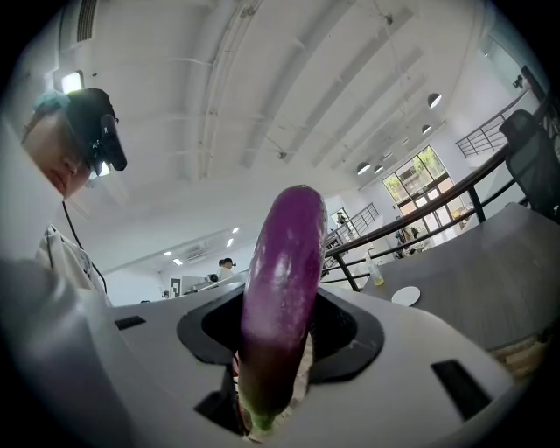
the eggplant at 284,288 camera range = 0.08 meters
depth reading for point 360,200 = 6.10 meters
point 174,123 depth estimate = 1.36 meters
which nearer point 265,175 or point 194,191 = point 194,191
real distance the eggplant at 284,288 to point 278,131 = 3.44 meters
point 295,305 z distance from camera = 0.07 meters
